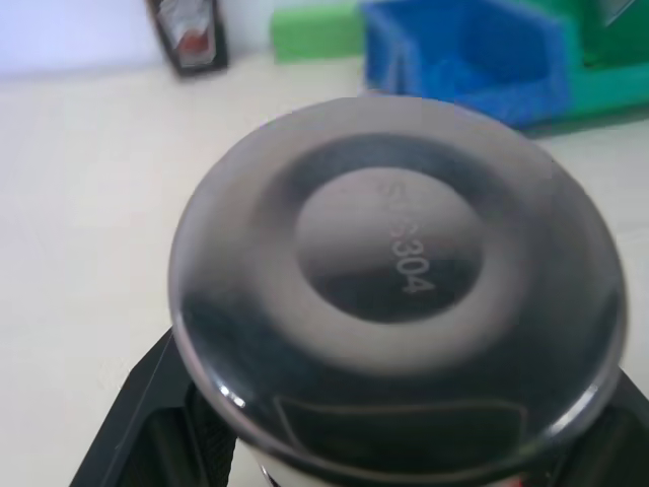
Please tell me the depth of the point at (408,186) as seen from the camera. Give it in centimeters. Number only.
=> 6.3
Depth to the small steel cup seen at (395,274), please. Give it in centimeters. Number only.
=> 5.9
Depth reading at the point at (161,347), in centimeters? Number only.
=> 6.8
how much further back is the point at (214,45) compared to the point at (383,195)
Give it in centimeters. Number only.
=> 39.8
